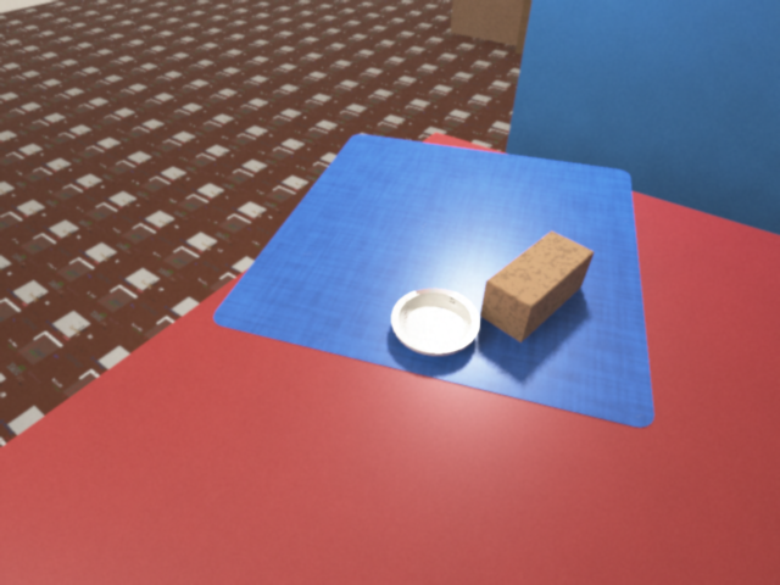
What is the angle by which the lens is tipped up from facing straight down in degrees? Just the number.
46
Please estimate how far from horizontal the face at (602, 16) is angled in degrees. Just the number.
90
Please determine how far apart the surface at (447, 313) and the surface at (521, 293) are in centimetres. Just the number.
5.4
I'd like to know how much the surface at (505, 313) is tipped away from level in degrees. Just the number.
90
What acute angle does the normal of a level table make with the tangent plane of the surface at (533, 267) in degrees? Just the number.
90
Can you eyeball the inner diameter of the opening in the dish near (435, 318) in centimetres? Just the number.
4.9
